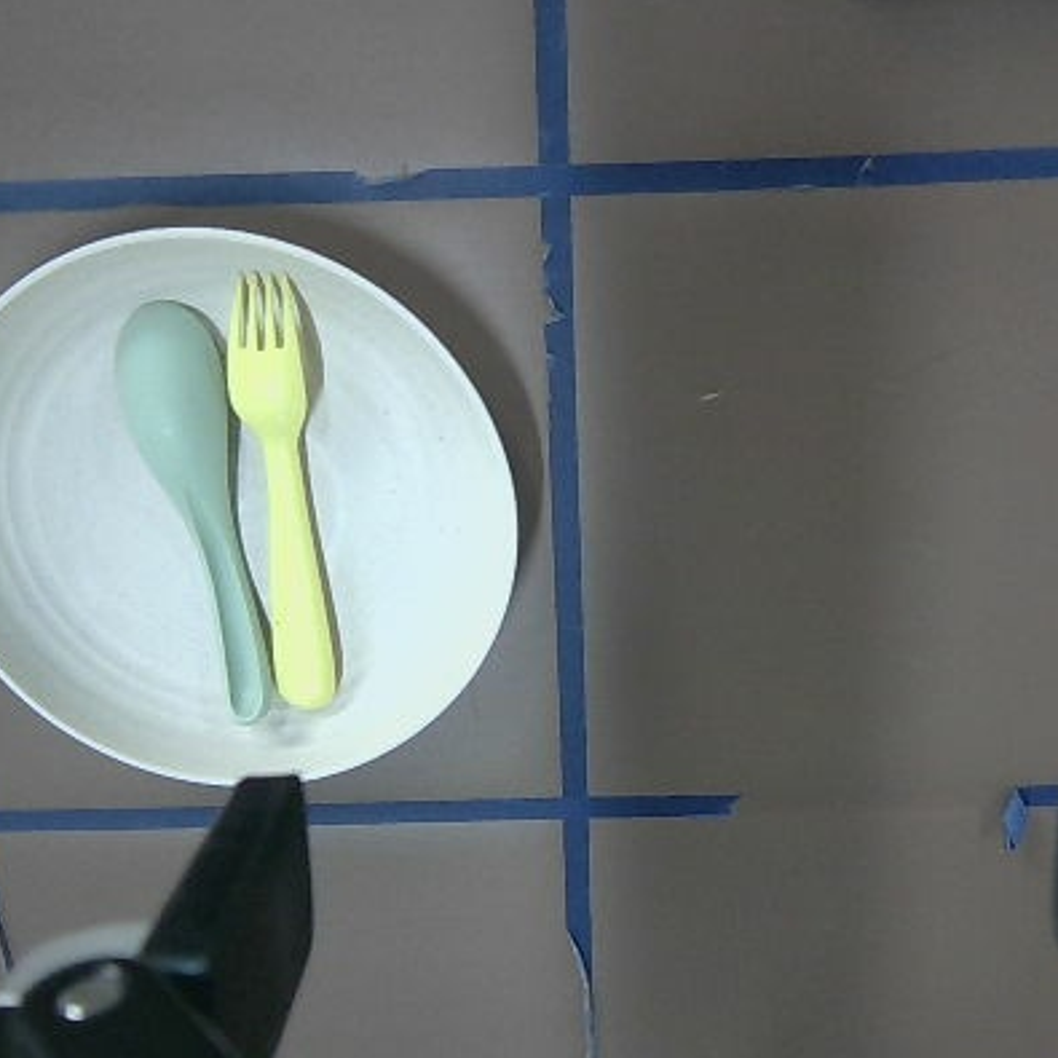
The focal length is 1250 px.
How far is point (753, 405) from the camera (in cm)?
42.6
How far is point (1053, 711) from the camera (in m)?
0.47
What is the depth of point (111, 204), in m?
0.40
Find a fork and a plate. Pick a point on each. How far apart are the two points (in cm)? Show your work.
Fork: at (266, 365), depth ≈ 40.5 cm
Plate: at (65, 561), depth ≈ 43.9 cm
Gap across the image ≈ 10.3 cm
Depth gap = 43.9 - 40.5 = 3.4 cm
Straight-line distance = √(gap across the image² + depth gap²) = √(10.3² + 3.4²) = 10.8 cm
